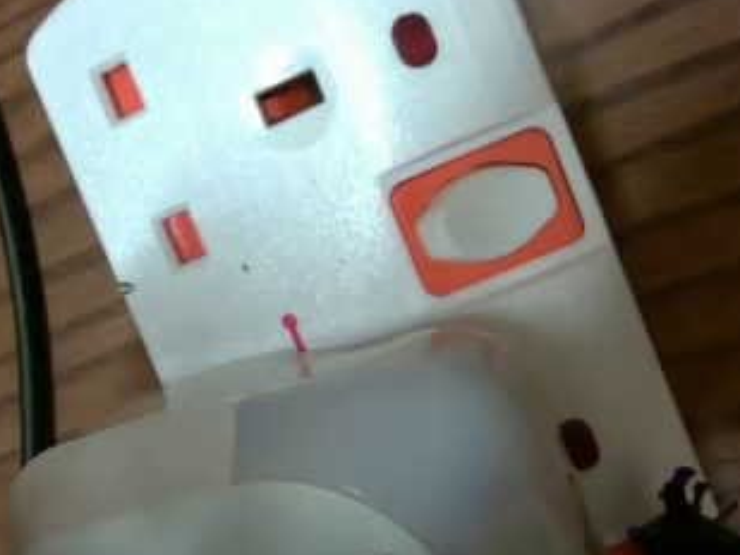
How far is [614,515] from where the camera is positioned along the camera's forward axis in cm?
10.5

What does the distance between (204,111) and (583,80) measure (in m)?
0.056

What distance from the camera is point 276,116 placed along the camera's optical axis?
0.101 meters

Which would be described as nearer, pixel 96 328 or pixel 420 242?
pixel 420 242

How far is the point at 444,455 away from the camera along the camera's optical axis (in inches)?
2.95

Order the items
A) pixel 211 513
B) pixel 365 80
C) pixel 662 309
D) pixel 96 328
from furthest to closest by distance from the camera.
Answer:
pixel 96 328 > pixel 662 309 > pixel 365 80 > pixel 211 513

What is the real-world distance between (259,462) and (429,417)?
1.7 centimetres

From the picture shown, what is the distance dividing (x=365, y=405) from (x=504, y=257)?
1.29 inches

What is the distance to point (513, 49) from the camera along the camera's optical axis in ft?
0.327

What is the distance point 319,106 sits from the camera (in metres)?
0.100

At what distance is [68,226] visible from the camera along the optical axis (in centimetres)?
14.0

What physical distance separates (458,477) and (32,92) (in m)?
0.107

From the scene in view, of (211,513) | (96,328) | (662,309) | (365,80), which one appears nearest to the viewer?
(211,513)

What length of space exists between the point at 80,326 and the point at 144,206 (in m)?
0.047

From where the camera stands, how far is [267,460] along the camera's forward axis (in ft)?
0.251

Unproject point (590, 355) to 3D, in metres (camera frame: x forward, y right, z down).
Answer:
(0.103, 0.027, 0.010)

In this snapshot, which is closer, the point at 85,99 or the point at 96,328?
the point at 85,99

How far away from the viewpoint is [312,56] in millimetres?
99

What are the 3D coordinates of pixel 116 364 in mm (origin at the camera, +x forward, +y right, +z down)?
(144, -48, 17)

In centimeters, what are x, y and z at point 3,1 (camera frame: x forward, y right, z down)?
(13.3, -6.7, -5.1)

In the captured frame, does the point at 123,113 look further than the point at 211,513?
Yes

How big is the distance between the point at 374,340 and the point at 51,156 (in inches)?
2.95

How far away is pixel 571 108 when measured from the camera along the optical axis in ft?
0.390
